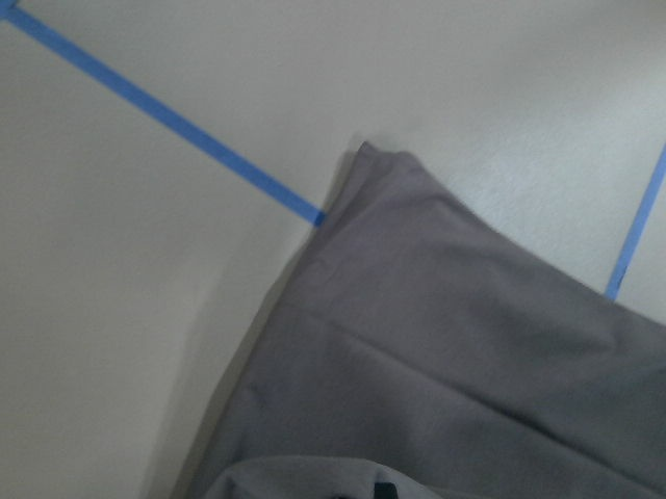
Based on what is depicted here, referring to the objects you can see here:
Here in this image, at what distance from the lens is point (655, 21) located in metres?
0.372

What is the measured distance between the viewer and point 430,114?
312 millimetres

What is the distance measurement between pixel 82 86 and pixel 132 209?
2.85 inches

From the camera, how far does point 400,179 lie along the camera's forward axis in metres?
0.300

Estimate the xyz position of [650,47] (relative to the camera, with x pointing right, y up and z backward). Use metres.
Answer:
(0.243, 0.157, -0.368)

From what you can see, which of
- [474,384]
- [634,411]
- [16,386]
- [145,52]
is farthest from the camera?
[634,411]

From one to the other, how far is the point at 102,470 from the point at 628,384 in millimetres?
322

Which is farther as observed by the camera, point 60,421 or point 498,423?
point 498,423

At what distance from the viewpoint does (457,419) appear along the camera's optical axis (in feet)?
0.945

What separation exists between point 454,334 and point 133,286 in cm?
18.6

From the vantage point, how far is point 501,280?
1.008 ft

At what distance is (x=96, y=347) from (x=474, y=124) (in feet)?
0.858

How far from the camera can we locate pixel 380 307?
0.934ft

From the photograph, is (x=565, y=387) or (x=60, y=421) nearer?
(x=60, y=421)

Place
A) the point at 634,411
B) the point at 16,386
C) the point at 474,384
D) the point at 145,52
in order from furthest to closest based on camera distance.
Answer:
the point at 634,411 → the point at 474,384 → the point at 145,52 → the point at 16,386

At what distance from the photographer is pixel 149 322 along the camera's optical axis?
0.254 meters

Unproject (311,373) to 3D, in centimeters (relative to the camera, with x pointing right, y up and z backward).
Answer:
(-1.2, -6.8, -27.0)

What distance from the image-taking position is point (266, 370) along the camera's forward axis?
26.5cm

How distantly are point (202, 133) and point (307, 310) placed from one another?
0.117 m

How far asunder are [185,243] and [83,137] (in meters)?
0.078

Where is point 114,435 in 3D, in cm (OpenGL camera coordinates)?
(-11.0, -9.2, -24.3)

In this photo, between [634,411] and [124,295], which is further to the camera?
[634,411]

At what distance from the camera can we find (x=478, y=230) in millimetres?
308
